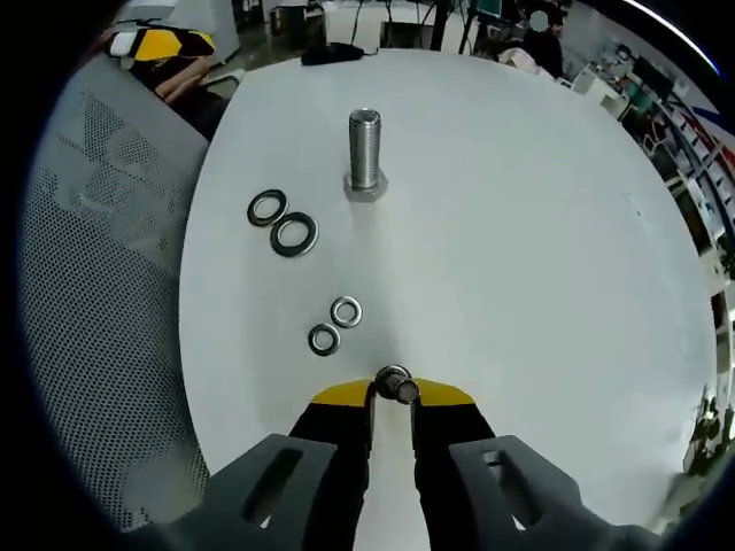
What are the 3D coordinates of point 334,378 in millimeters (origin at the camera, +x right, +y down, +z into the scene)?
(-28, 61, 132)

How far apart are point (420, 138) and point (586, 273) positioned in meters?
0.209

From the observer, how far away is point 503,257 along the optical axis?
16.8 cm

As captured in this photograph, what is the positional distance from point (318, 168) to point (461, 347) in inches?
7.06

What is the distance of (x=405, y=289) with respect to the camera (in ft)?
0.507

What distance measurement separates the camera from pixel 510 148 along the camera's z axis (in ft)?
0.734

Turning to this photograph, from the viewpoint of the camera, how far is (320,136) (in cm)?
20.9

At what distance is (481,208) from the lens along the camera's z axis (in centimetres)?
18.4

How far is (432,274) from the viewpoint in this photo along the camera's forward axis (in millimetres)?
159

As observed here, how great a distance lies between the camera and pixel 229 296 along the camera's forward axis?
14.5cm

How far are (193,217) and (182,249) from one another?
0.036 m

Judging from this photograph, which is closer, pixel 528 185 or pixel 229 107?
pixel 528 185

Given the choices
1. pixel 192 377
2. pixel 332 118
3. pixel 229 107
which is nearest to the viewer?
pixel 192 377

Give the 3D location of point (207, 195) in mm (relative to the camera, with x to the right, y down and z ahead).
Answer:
(-165, -75, 178)

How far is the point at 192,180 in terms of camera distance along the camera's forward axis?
0.194m

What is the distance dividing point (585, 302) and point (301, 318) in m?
0.229

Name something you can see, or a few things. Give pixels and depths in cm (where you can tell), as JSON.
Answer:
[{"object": "grey mesh chair", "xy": [103, 230]}, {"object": "threaded steel stud", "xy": [364, 149], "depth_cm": 13.7}, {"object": "white table", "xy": [517, 230], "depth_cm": 17.9}, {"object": "small washer", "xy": [325, 340], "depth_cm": 14.0}]

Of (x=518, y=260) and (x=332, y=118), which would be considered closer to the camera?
(x=518, y=260)
